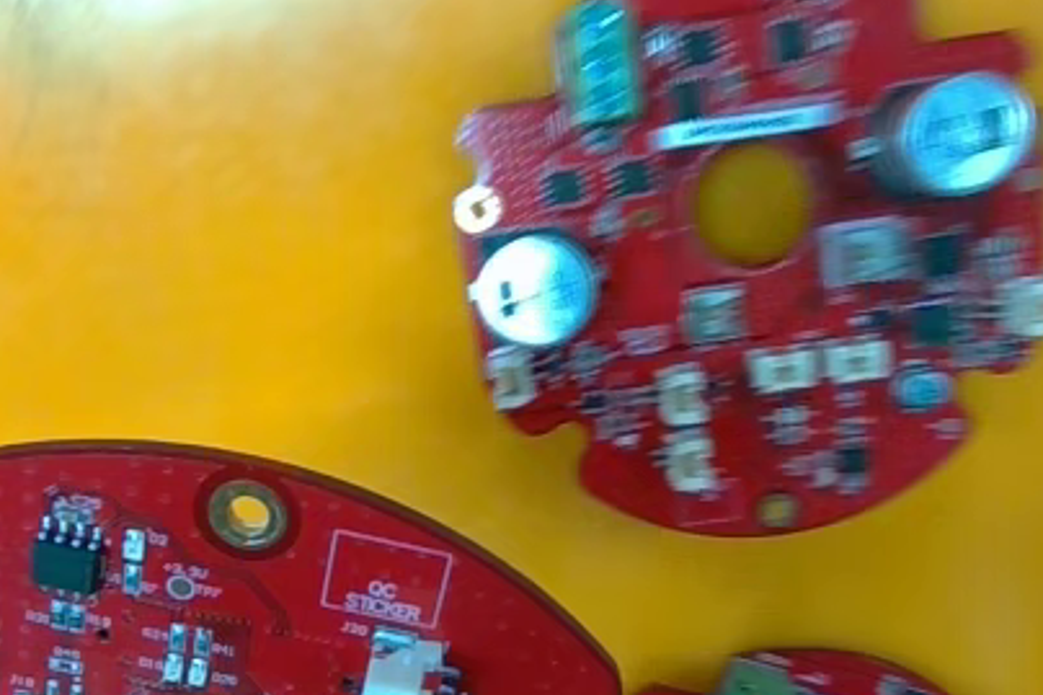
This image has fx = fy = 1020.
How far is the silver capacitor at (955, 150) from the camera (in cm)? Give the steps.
Real span ≈ 1.6 cm
Edges: (955, 76), (955, 195)
Span in the image = 195 - 76 = 119 px
Depth = focal length * real span / span in the image = 1020 * 1.6 / 119 = 13.7 cm
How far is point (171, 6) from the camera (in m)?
0.151
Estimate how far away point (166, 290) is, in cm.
17.0
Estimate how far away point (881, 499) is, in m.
0.172
